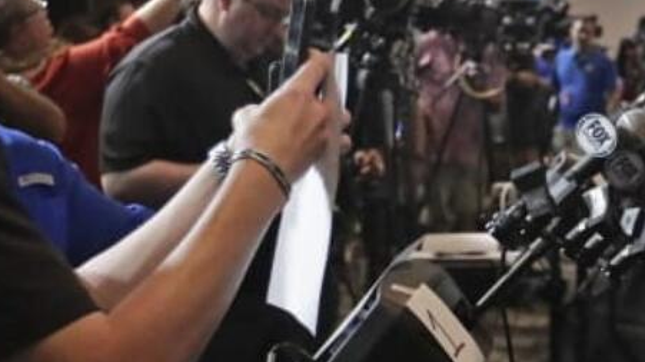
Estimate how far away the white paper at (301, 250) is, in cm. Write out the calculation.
Opposite edges: (320, 165), (296, 321)
Actual size ≈ 21.2 cm
Size in pixels = √((320 − 296)² + (321 − 165)²) = 158 px
Focal length ≈ 1600 px
Distance from the camera = focal length × actual size ÷ size in pixels = 1600 × 21.2 ÷ 158 = 214.7 cm
